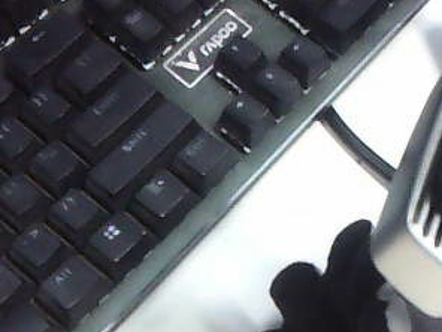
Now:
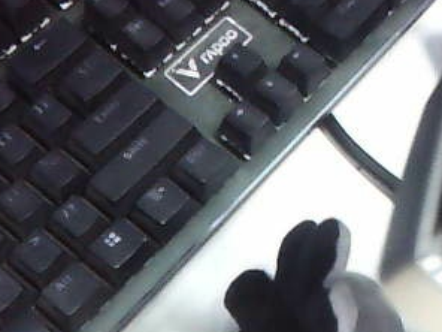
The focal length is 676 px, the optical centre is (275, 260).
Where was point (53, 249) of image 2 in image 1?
[52, 241]
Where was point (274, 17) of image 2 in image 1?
[273, 9]
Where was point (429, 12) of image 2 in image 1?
[430, 4]
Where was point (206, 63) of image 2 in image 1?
[206, 55]
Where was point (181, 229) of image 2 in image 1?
[180, 222]
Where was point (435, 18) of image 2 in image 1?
[436, 10]
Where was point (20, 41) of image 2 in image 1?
[18, 32]
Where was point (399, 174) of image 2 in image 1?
[397, 164]
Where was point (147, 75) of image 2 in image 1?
[146, 67]
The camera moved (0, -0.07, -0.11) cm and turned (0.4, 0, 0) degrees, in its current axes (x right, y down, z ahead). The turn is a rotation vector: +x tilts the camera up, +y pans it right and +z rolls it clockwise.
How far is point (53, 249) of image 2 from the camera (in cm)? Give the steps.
In image 1: (52, 241)
Lens distortion: small
Without the rotation = (52, 241) rotated by (-0.4, 0, 0) degrees = (52, 246)
Disparity in y = 246 − 249 = -3 px, too small to triangulate
Depth by eye ≈ 24.9 cm
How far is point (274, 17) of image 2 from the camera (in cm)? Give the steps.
In image 1: (273, 9)
Lens distortion: small
Without the rotation = (273, 9) rotated by (-0.4, 0, 0) degrees = (273, 14)
Disparity in y = 14 − 17 = -3 px, too small to triangulate
Depth by eye ≈ 30.4 cm
